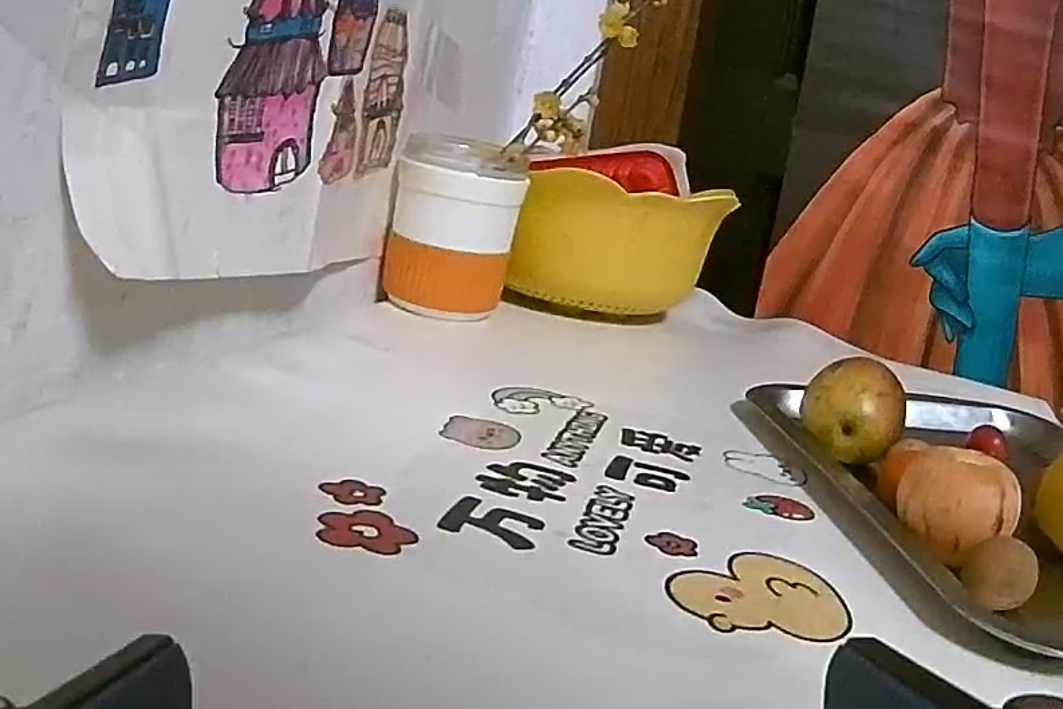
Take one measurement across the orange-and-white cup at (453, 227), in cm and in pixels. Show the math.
Actual span: about 8.0 cm
Edges: (389, 216), (515, 238)
Apparent span = sqrt((515 - 389)^2 + (238 - 216)^2) = 128 px
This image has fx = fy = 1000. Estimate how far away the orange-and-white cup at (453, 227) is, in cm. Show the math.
Distance from the camera = focal length * actual span / apparent span = 1000 * 8.0 / 128 = 62.5 cm
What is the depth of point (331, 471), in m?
0.341
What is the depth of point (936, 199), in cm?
99.7
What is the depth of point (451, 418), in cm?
43.0
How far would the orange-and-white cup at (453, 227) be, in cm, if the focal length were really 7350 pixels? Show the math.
Distance from the camera = focal length * actual span / apparent span = 7350 * 8.0 / 128 = 459.4 cm
